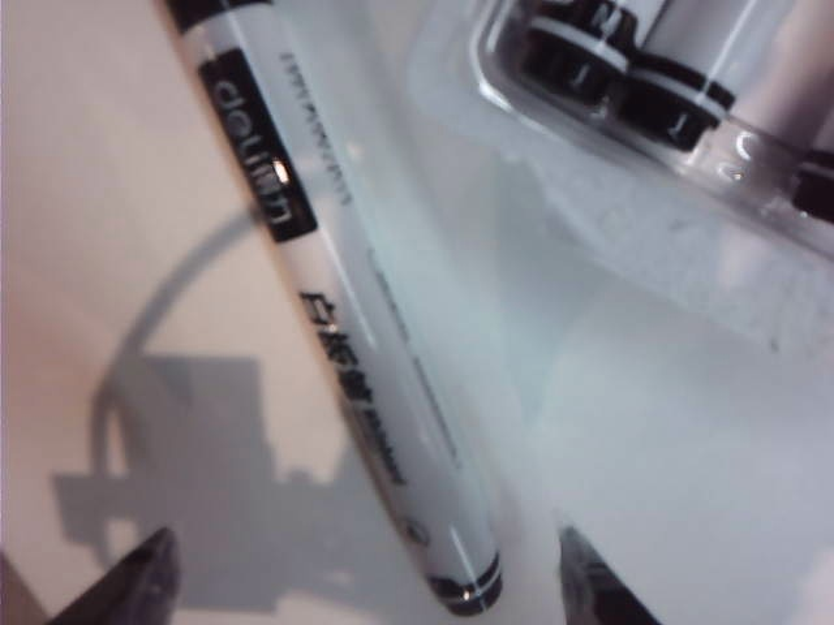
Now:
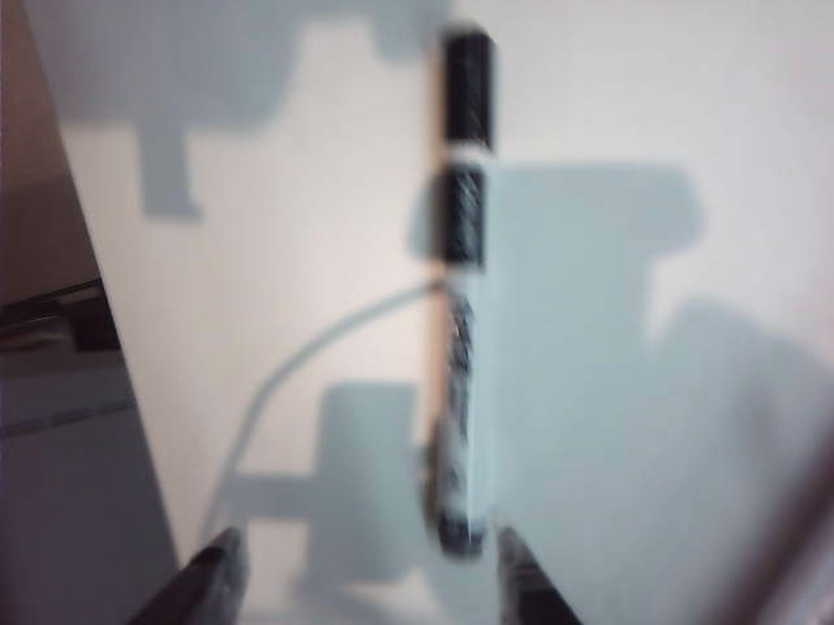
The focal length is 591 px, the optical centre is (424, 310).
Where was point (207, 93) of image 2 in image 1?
out of view
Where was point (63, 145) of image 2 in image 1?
out of view
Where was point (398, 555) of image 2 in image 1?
out of view
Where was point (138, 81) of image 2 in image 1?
out of view
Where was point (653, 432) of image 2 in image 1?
out of view
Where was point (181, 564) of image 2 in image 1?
on the gripper
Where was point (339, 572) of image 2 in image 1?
out of view
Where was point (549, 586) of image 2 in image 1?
on the gripper
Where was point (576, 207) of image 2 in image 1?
out of view
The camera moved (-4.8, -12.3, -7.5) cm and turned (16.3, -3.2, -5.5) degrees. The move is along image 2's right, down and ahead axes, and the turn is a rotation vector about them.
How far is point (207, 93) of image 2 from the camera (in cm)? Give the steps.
In image 1: out of view, so can't triangulate
Depth by eye ≈ 19.0 cm
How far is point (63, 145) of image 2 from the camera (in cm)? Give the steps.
In image 1: out of view, so can't triangulate
Depth by eye ≈ 19.8 cm
